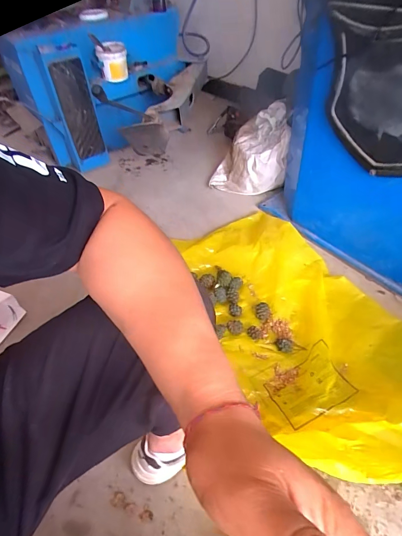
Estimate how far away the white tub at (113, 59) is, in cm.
133.2
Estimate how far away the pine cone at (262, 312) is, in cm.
93.0
